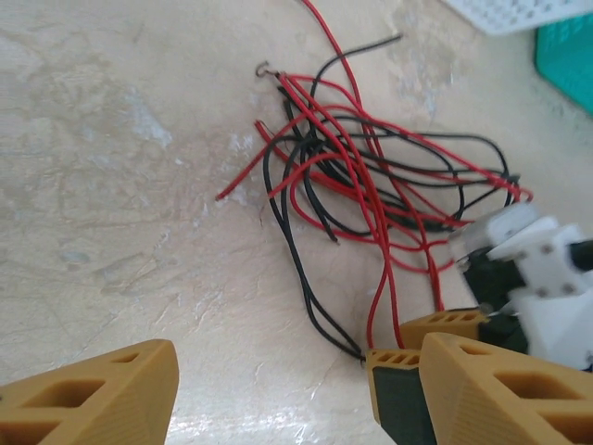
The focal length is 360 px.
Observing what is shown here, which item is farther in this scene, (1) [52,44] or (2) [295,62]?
(2) [295,62]

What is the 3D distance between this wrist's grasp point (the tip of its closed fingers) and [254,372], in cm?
12.8

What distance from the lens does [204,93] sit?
0.211m

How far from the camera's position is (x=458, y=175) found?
1.004 ft

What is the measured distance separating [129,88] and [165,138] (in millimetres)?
32

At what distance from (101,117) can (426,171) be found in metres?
0.229

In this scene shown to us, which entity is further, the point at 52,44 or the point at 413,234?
the point at 413,234

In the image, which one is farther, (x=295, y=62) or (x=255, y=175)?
(x=295, y=62)

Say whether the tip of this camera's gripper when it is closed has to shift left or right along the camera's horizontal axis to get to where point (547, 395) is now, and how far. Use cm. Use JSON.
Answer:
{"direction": "right", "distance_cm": 4.8}

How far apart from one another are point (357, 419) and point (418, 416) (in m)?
0.080

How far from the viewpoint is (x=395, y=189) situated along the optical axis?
10.72 inches

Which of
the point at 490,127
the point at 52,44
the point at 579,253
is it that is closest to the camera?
the point at 579,253

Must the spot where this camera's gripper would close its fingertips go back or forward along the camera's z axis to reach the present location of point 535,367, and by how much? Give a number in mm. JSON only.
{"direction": "back", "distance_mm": 23}

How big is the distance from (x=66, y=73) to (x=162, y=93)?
1.82 inches

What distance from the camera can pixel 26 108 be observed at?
169mm

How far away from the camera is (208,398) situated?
195 mm

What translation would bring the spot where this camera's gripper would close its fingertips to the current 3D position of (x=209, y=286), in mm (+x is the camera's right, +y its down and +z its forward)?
(-47, 2, 107)

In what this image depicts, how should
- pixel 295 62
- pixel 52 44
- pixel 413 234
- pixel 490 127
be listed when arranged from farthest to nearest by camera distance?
pixel 490 127 → pixel 413 234 → pixel 295 62 → pixel 52 44

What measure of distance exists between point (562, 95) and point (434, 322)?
349 millimetres

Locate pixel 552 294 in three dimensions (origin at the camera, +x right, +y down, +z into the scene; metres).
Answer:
(0.106, 0.030, 0.146)

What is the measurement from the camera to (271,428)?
8.23 inches

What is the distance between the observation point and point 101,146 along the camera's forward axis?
0.183m

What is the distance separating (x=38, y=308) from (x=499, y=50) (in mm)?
433

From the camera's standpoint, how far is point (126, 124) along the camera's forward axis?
0.189 meters

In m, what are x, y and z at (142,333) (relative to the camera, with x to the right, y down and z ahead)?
(-0.077, 0.058, 0.183)

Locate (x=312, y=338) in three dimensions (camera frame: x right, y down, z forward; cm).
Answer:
(1.3, 7.5, 22.8)

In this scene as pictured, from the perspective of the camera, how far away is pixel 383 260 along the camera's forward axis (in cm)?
26.1
